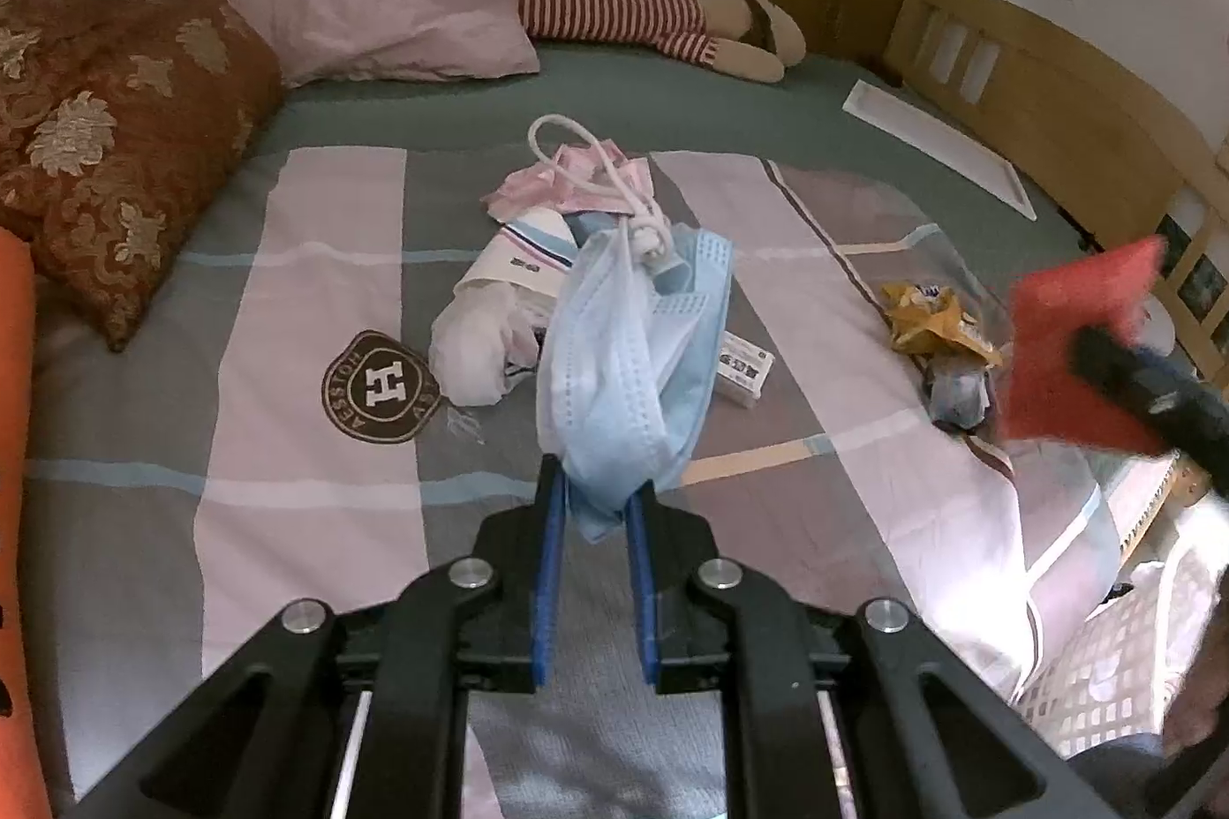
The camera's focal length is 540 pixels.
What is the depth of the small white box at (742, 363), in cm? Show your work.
Actual span ~ 4.2 cm
Edges: (730, 399), (750, 342)
Apparent span = sqrt((750 - 730)**2 + (399 - 342)**2) = 60 px
Distance = focal length * actual span / apparent span = 540 * 4.2 / 60 = 37.8 cm
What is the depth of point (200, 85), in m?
0.35
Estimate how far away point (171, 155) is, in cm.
31.7
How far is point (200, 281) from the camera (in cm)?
34.1
